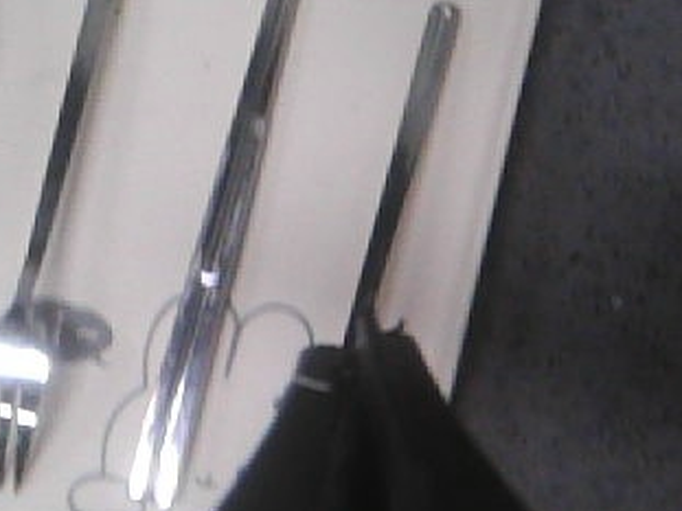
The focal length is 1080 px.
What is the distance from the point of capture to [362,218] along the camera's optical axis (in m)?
0.313

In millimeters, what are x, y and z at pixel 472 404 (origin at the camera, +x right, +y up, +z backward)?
(37, -42, -312)

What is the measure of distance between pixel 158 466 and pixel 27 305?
5.9 cm

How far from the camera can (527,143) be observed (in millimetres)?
313

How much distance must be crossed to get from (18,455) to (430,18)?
0.171 metres

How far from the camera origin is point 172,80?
1.036 ft

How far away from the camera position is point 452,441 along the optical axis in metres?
0.092

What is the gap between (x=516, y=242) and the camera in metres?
0.313

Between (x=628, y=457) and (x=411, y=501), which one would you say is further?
(x=628, y=457)

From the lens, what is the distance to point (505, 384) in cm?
31.2

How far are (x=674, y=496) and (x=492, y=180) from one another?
0.100 meters

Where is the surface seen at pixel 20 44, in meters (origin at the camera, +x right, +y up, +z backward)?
(-0.095, 0.062, -0.317)

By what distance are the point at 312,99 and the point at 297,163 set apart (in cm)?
1.9

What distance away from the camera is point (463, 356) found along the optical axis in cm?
31.2

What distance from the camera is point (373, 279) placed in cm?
31.2

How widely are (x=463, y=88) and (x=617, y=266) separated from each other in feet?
0.220

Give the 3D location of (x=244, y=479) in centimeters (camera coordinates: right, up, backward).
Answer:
(-0.8, -1.8, -8.9)

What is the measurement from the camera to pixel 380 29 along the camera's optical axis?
1.030ft

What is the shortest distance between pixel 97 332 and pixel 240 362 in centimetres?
4.2

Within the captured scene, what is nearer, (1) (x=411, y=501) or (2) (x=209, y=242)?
(1) (x=411, y=501)
